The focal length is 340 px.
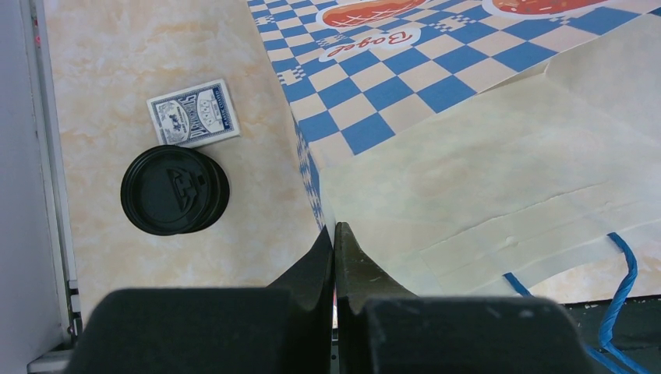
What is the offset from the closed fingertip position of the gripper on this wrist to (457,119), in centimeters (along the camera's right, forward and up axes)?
(11.5, 17.0, 8.3)

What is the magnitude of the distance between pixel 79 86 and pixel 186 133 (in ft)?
0.467

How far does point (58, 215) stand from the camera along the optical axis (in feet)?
1.383

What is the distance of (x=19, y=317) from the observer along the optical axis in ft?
1.276

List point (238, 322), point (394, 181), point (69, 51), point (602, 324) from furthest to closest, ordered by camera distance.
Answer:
1. point (602, 324)
2. point (69, 51)
3. point (394, 181)
4. point (238, 322)

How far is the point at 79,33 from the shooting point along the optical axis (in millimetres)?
385

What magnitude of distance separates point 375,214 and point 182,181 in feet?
0.687

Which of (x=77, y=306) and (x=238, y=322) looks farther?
(x=77, y=306)

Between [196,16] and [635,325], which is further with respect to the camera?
[635,325]

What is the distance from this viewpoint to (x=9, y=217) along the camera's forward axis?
38.5cm

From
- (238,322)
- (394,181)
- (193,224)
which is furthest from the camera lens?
(193,224)

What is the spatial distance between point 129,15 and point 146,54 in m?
0.048

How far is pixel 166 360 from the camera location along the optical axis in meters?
0.030

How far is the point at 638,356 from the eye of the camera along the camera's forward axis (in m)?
0.431

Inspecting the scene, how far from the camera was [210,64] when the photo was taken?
0.394m

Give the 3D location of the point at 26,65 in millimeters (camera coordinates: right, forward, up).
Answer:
(-380, 409, 150)

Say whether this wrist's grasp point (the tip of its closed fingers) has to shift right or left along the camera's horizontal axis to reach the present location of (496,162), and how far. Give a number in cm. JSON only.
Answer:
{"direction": "right", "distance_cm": 13.6}

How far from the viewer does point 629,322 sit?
0.431 metres

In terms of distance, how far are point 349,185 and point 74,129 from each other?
0.337 meters

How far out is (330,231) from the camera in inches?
5.11

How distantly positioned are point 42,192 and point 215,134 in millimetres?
249

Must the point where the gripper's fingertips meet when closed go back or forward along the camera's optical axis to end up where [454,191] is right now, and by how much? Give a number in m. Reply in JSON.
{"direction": "forward", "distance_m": 0.124}

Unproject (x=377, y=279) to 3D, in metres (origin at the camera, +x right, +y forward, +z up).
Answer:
(0.010, 0.085, -0.023)

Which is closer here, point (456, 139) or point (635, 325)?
point (456, 139)

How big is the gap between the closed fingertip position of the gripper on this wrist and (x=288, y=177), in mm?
264

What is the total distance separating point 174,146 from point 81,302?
23.1 cm

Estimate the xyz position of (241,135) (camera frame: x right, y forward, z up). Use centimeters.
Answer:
(-11.2, 39.9, 6.2)
